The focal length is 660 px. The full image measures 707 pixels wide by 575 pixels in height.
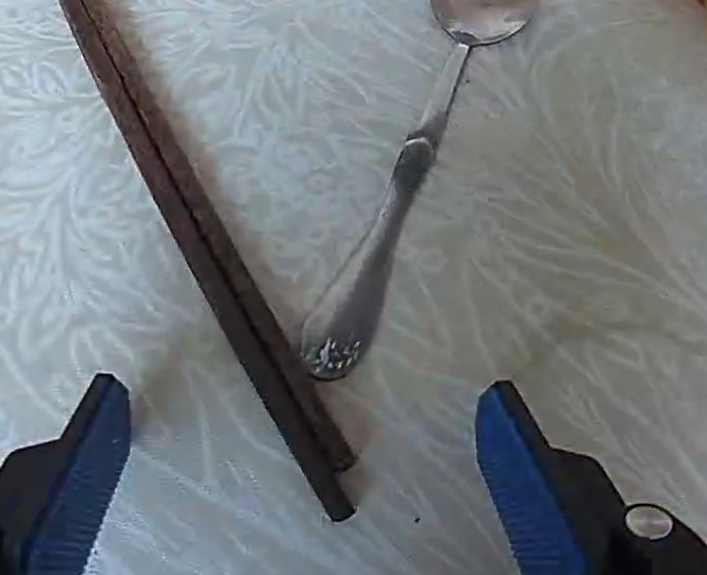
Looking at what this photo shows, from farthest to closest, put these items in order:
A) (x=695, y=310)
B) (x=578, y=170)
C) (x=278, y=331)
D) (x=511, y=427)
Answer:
(x=578, y=170) → (x=695, y=310) → (x=278, y=331) → (x=511, y=427)

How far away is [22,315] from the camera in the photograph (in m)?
0.137

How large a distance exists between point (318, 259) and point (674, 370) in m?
0.095

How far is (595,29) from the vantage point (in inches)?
9.15

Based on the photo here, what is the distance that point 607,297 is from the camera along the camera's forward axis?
0.528 feet

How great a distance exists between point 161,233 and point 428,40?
117mm

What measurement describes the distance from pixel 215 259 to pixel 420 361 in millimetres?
53

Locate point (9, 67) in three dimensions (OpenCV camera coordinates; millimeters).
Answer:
(-112, -70, 182)

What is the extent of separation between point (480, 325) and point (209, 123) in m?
0.093

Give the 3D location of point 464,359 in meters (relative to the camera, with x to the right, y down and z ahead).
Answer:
(0.025, 0.017, 0.147)

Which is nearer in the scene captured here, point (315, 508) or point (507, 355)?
point (315, 508)

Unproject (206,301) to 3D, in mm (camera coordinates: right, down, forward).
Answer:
(-33, 3, 146)

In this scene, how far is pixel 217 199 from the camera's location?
0.534 feet

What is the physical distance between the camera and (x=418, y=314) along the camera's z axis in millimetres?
152

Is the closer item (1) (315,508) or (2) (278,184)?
(1) (315,508)

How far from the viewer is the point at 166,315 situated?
0.470 feet

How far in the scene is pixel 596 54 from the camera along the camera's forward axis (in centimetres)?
22.2

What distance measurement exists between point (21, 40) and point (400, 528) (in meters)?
0.191

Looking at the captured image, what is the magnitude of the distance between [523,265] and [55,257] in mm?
117

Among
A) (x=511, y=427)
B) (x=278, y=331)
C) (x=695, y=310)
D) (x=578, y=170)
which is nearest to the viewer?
(x=511, y=427)

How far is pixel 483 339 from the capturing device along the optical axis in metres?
0.150

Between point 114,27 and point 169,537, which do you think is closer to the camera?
point 169,537

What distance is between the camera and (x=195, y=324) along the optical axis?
0.143 metres
